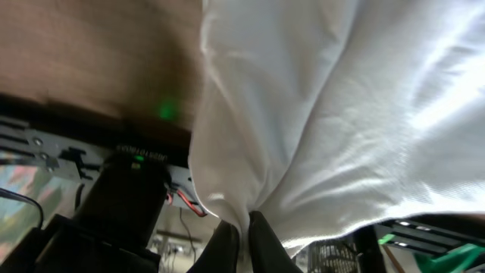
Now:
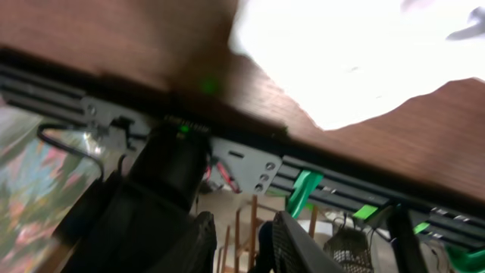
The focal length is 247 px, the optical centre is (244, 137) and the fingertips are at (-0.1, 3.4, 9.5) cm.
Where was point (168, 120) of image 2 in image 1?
[121, 150]
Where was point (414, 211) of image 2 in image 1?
[379, 226]
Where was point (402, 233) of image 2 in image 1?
[366, 249]
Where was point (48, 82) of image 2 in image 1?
out of view
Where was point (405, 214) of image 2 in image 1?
[370, 228]
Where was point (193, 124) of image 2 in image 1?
[148, 153]
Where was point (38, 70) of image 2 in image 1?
out of view
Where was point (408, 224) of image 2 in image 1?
[374, 237]
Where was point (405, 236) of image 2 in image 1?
[370, 251]
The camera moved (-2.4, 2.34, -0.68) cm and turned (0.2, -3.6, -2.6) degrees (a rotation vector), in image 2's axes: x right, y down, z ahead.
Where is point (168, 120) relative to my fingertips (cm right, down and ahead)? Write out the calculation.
In image 1: (121, 150)
Lens distortion: small
Corrected for the turn = (121, 150) rotated by (-0.2, 3.6, 2.6) degrees = (139, 145)
Disparity in x = 139 − 168 = -29 px
Pixels from centre = 139 − 244 = -105 px
Depth = (focal length × move right − pixels from centre × move ahead) ÷ disparity = (247 × (-2.4) − (-105) × (-0.68)) ÷ (-29) = (-592.8 − 71.4) ÷ (-29) = -664.2 ÷ (-29) = 22.9 cm
Right of the camera = (x − centre x) × depth ÷ focal length = (168 − 244) × 22.9 ÷ 247 = -7.0 cm
Down from the camera = (y − centre y) × depth ÷ focal length = (120 − 137) × 22.9 ÷ 247 = -1.6 cm
From the fingertips = (right, down, depth) − fingertips = (-7.0, -1.6, 22.9) − (-0.1, 3.4, 9.5) = (-6.9, -5.0, 13.4) cm
If I closed now, would that point be between the fingertips? no
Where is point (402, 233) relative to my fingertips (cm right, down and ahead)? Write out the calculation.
In image 1: (366, 249)
Lens distortion: small
Corrected for the turn = (366, 249) rotated by (-0.2, 3.6, 2.6) degrees = (381, 260)
Disparity in y = 260 − 233 = 27 px
Pixels from centre = 260 − 137 = 123 px
Depth = (focal length × move down − pixels from centre × move ahead) ÷ disparity = (247 × 2.34 − 123 × (-0.68)) ÷ 27 = (577.98 − (-83.64)) ÷ 27 = 661.62 ÷ 27 = 24.5 cm
Right of the camera ≈ 15.9 cm
Down from the camera ≈ 9.7 cm
From the fingertips = (right, down, depth) − fingertips = (15.9, 9.7, 24.5) − (-0.1, 3.4, 9.5) = (16.0, 6.3, 15.0) cm
If I closed now, would that point be between the fingertips? no
